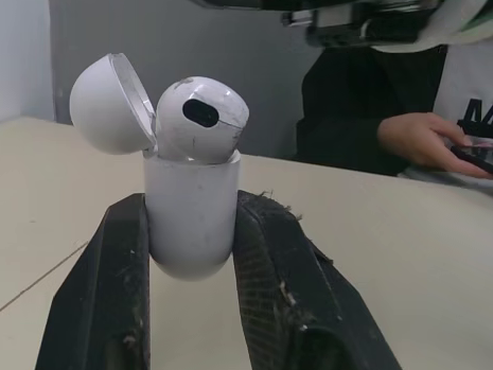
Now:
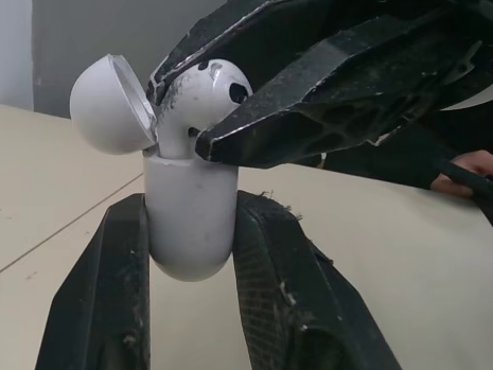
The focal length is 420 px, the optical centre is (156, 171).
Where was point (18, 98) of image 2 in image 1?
[40, 109]
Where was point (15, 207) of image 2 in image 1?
[43, 217]
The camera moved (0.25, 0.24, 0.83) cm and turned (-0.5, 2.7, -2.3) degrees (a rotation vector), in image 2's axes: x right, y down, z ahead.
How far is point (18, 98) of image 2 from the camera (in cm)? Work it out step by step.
Match in image 1: (40, 109)
Lens distortion: small
With the camera's turn undone = (40, 109) rotated by (0.5, -2.7, 2.3) degrees = (21, 99)
Shift in x = 21 - 18 = 3 px, too small to triangulate
Depth ≈ 81.1 cm
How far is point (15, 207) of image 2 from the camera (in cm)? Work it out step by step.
Match in image 1: (43, 217)
Lens distortion: small
With the camera's turn undone = (43, 217) rotated by (0.5, -2.7, 2.3) degrees = (20, 209)
Shift in x = 20 - 15 = 5 px, too small to triangulate
Depth ≈ 39.5 cm
